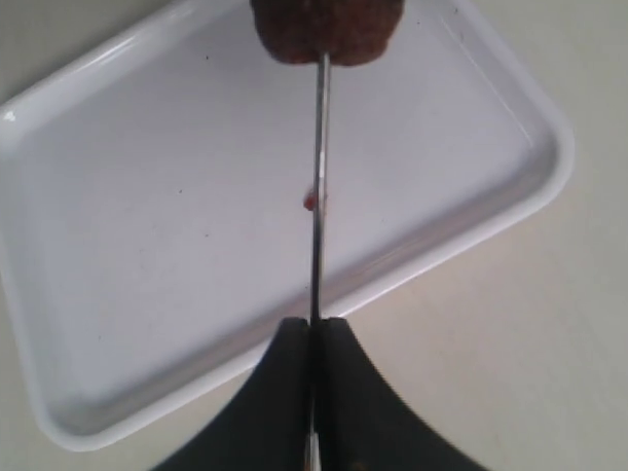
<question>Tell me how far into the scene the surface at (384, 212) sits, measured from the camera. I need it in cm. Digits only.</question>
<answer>22.2</answer>
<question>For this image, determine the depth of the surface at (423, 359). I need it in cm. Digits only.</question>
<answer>20.4</answer>
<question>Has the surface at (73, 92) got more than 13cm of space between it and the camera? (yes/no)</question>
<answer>Yes</answer>
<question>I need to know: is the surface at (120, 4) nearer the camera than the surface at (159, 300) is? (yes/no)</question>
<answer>No</answer>
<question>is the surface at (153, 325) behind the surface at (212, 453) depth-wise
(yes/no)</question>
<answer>Yes</answer>
